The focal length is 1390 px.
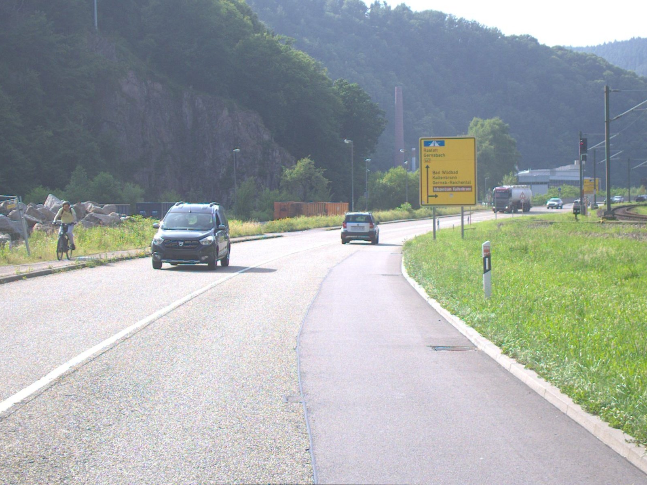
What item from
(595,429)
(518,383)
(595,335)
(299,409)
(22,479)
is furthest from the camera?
(595,335)

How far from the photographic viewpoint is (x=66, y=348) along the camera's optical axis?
1586 centimetres

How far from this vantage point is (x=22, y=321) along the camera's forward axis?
1952 centimetres

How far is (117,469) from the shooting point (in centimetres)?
857

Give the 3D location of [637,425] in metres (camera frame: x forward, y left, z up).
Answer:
(9.45, -2.13, -1.24)

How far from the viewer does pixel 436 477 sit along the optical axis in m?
8.36

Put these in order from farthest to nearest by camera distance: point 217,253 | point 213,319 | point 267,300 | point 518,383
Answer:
point 217,253
point 267,300
point 213,319
point 518,383

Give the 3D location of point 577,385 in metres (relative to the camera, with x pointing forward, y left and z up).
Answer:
(11.59, -2.11, -1.19)

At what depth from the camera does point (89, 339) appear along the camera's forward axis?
17.0 m

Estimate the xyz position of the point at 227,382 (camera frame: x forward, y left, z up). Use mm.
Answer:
(12906, 896, -1303)

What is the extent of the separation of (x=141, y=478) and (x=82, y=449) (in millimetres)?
1155

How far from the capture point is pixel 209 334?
18.0 metres

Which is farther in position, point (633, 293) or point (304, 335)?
point (633, 293)

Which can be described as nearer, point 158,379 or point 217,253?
point 158,379

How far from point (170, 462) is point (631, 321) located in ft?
30.3

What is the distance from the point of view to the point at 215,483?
8.22 metres

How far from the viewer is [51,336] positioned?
17509 millimetres

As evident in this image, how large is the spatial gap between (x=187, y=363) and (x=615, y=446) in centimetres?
627

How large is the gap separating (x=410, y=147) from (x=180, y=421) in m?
50.7

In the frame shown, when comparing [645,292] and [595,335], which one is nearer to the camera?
[595,335]

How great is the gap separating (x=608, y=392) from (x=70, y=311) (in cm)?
1241

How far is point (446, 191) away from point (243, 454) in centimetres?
5201

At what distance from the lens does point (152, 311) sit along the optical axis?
22.0 metres
